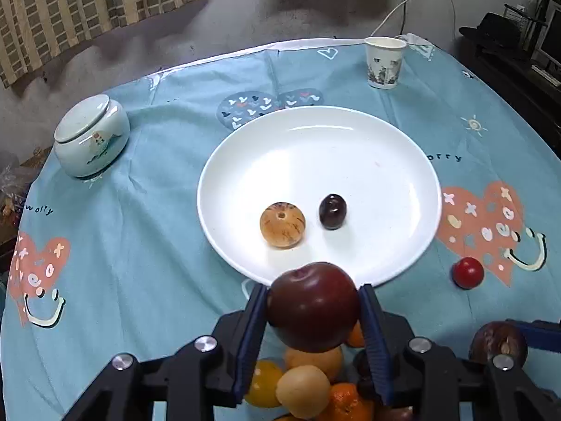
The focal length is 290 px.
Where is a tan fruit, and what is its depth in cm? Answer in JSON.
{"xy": [282, 225], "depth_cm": 24.7}
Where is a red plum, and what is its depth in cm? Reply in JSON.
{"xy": [312, 305], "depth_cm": 10.2}
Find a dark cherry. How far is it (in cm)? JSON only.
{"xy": [333, 211], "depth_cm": 26.8}
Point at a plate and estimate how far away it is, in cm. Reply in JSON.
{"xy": [399, 145], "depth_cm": 33.0}
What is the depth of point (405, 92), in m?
0.439
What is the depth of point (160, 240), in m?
0.275
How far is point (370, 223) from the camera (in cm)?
28.8
